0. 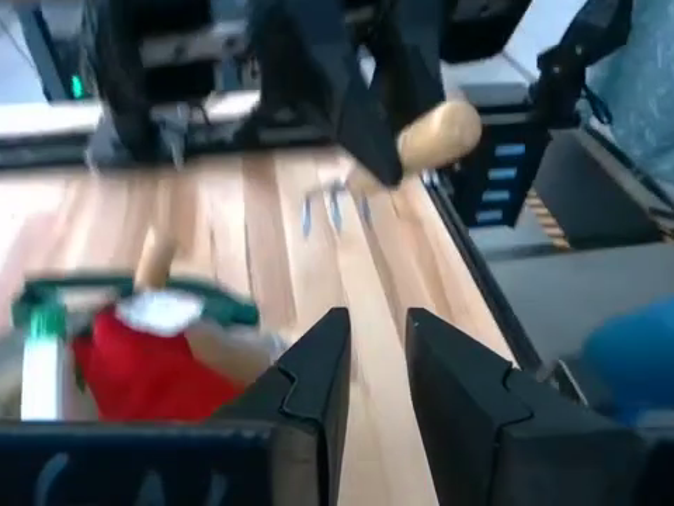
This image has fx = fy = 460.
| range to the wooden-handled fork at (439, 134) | 14.1 centimeters |
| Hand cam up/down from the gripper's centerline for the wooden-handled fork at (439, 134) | Up |
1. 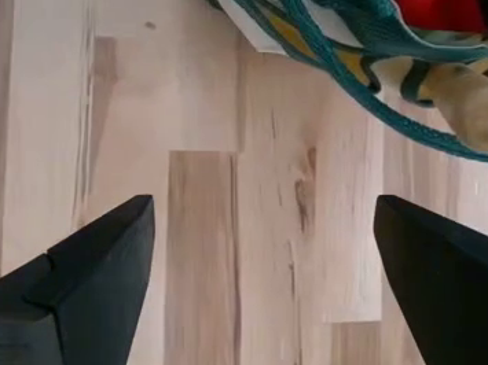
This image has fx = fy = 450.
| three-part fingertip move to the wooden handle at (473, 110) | Right 4.8 centimeters; up 2.4 centimeters; forward 0.7 centimeters |
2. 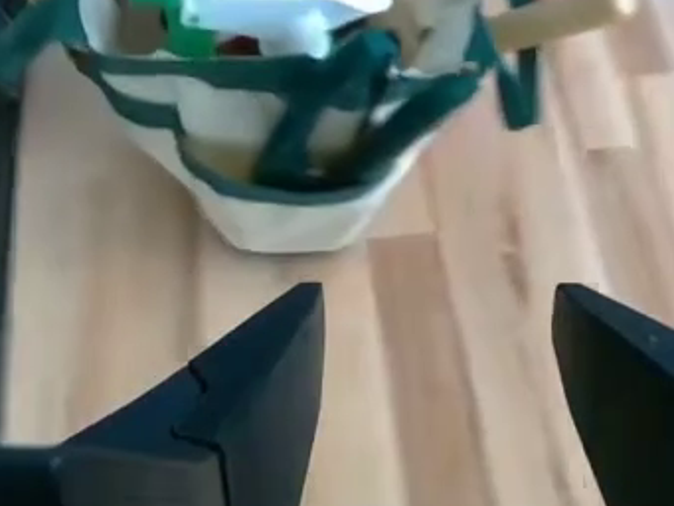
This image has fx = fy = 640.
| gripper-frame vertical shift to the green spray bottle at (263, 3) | Up 4.1 centimeters |
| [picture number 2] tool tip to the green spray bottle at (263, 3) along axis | 12.8 centimeters |
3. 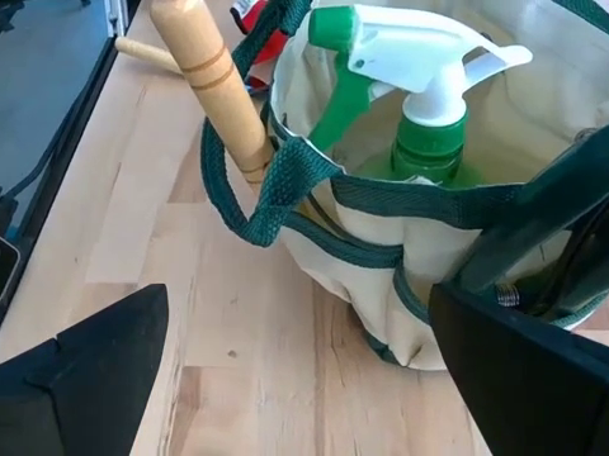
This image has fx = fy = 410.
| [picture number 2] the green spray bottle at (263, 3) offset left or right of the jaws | Left 5.3 centimeters |
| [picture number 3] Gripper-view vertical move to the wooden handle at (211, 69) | Up |
